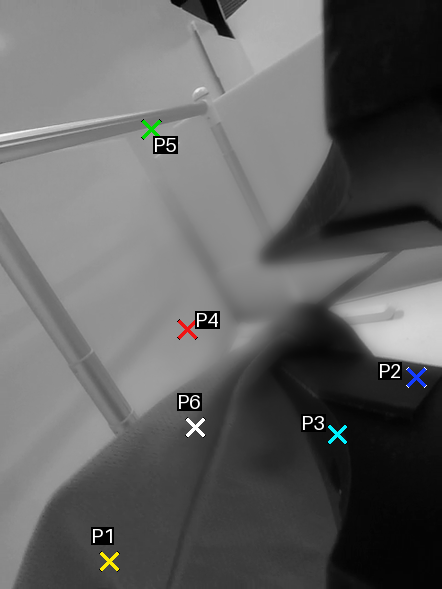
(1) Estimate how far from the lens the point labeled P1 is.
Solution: I'd estimate 136 mm.
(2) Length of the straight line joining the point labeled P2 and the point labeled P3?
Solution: I'd say 35 mm.
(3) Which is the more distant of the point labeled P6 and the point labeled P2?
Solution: The point labeled P6, by depth.
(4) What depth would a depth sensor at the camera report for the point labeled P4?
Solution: It's 823 mm away.
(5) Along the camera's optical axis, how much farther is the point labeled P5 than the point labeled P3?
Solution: 864 mm more distance.
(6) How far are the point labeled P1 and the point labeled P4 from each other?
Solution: 688 mm
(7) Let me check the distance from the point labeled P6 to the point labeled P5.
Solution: My estimate is 950 mm.
